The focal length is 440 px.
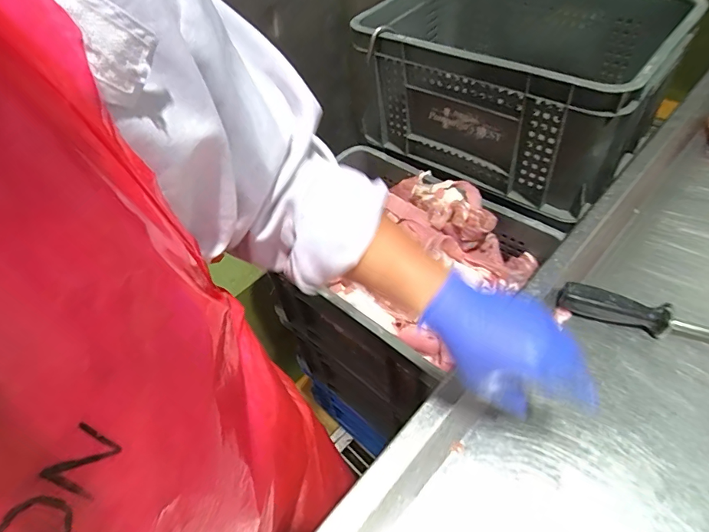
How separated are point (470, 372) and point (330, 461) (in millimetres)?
314

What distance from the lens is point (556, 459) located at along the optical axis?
462mm

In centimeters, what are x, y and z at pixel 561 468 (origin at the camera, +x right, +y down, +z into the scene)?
(21.1, 20.7, 45.6)

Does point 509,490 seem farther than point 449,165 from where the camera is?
No

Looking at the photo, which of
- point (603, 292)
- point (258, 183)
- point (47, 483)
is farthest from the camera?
point (603, 292)

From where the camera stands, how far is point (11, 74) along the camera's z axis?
157 mm

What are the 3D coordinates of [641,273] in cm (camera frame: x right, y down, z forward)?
(39.6, 1.0, 60.8)

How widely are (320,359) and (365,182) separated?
2.215ft

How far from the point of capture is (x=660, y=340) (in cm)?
53.8

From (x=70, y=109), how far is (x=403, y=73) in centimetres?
71.5

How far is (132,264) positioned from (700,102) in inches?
42.41

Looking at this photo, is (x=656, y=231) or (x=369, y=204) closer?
(x=369, y=204)

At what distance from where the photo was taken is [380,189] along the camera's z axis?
412 millimetres

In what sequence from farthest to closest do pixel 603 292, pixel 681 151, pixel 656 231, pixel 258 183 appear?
pixel 681 151
pixel 656 231
pixel 603 292
pixel 258 183

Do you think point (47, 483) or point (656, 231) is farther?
point (656, 231)

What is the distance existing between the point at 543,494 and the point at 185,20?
0.503 metres

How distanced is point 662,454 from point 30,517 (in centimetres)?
53.7

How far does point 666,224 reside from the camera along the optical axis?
65.7 centimetres

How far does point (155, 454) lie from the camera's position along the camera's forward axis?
220mm

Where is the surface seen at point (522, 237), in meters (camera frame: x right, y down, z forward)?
(0.310, -0.054, 0.813)

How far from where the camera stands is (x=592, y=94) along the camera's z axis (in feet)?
2.012

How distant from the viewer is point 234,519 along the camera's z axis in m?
0.290

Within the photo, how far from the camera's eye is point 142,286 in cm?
21.0
